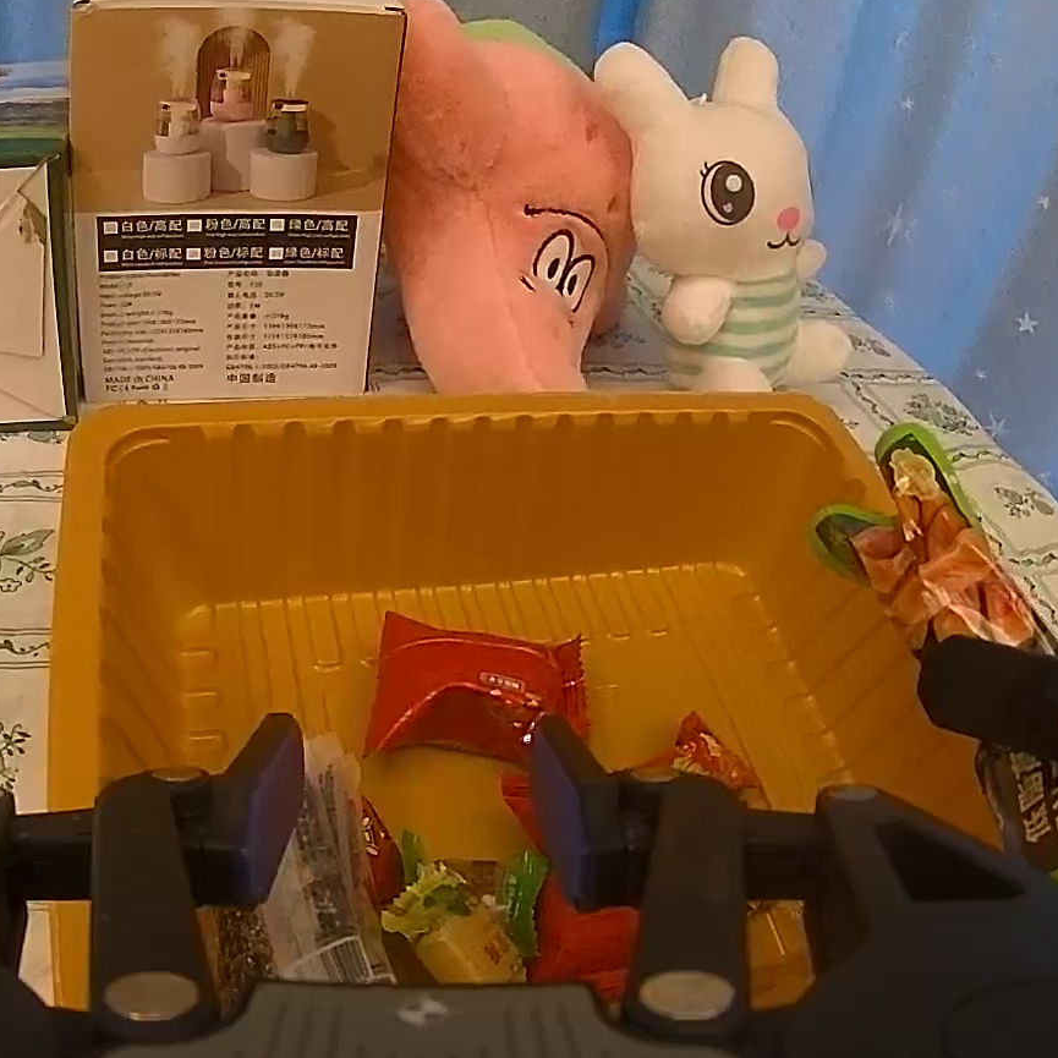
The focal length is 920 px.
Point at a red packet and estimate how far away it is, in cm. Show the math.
Location: (476, 701)
Edges: (376, 682), (586, 710)
Size in pixels = √((586 - 376)² + (710 - 682)²) = 212 px
Actual size ≈ 6.3 cm
Depth = focal length · actual size / size in pixels = 920 · 6.3 / 212 = 27.3 cm
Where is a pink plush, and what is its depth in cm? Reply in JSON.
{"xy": [506, 230], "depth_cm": 39.9}
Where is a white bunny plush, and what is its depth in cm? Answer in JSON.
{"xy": [739, 230], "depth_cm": 38.7}
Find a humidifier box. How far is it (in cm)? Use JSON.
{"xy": [237, 193], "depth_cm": 35.5}
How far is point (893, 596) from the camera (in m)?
0.181
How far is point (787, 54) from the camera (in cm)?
53.6
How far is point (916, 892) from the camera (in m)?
0.076
